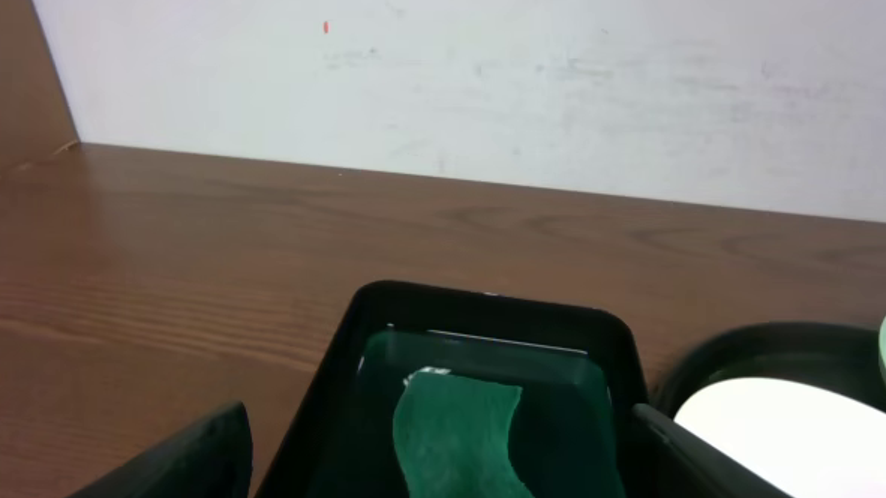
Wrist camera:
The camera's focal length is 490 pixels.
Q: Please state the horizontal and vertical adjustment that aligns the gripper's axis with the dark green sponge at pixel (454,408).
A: Move the gripper 1.0 centimetres to the right and 12.2 centimetres down.
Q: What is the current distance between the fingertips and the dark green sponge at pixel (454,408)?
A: 18.2 centimetres, roughly.
